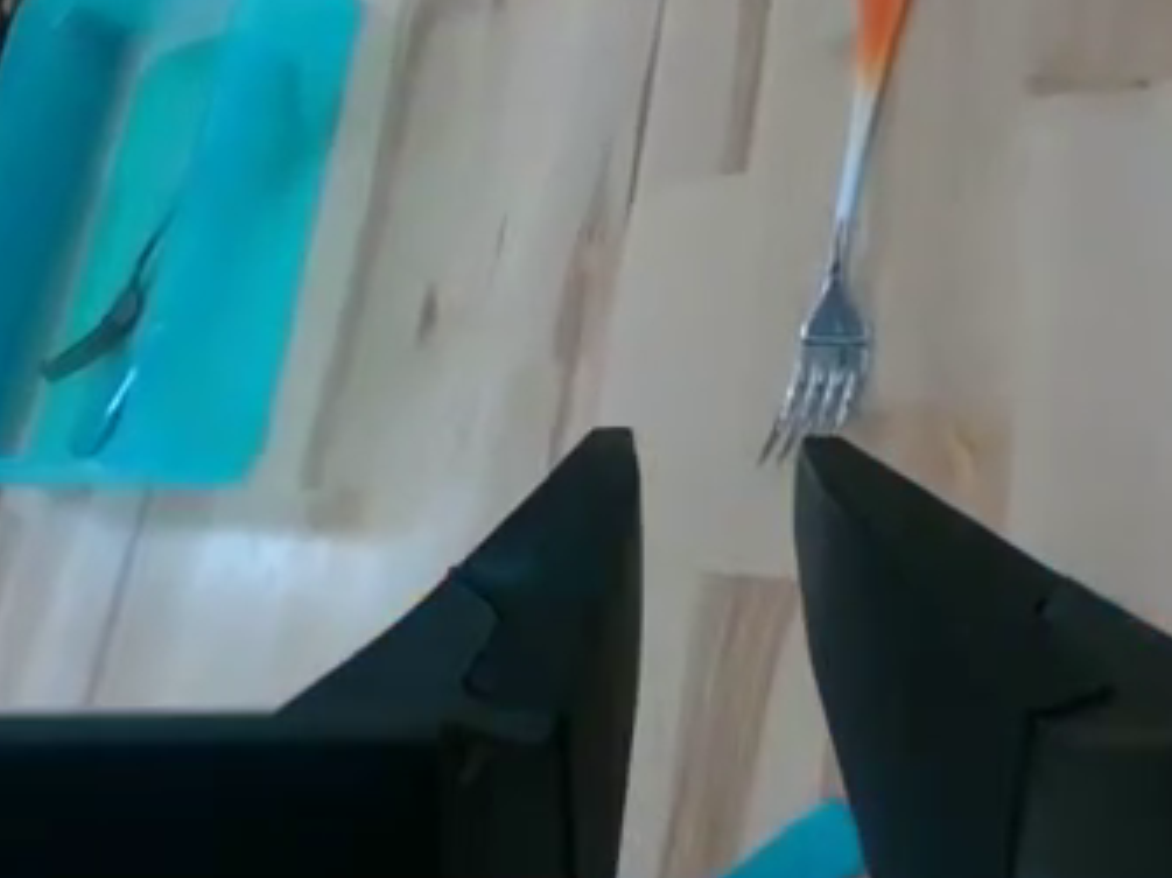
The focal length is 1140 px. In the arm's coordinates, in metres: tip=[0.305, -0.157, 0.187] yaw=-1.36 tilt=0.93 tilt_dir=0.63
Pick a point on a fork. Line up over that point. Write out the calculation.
Fork: pixel (827, 383)
Where the gripper would land: (1073, 705)
Error right in the picture ≈ -0.052 m
Error up in the picture ≈ 0.091 m
Picture right, in the arm's axes = (cos(yaw), sin(yaw)) = (cos(-1.36), sin(-1.36)) = (0.209, -0.978)
Picture up, in the arm's axes = (-sin(yaw), cos(yaw)) = (0.978, 0.209)
Move = error right * picture right + error up * picture up = -0.052 * (0.209, -0.978) + 0.091 * (0.978, 0.209) = (0.078, 0.070) m
Goal = tip + move = (0.305, -0.157) + (0.078, 0.070) = (0.383, -0.087) m
Length of the move = sqrt(0.078^2 + 0.070^2) = 0.105 m
Lined up before the move (within 0.02 m)? 0.105 >= 0.02, so no
